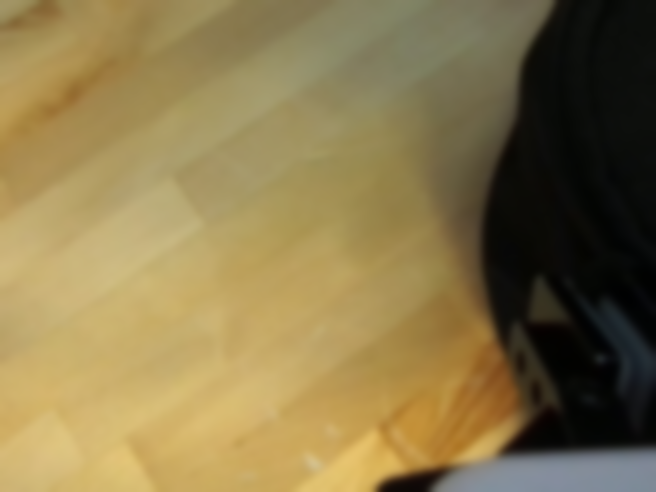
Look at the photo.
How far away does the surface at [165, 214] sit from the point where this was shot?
about 0.270 metres
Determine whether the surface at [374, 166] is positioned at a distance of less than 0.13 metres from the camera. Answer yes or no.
no
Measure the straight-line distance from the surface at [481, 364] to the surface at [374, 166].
about 0.097 metres
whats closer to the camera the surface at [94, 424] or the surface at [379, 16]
the surface at [94, 424]
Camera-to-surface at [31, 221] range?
about 0.271 metres
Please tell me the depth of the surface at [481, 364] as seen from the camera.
about 0.248 metres
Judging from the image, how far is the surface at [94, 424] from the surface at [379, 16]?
about 0.223 metres
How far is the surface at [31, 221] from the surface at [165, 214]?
about 0.060 metres
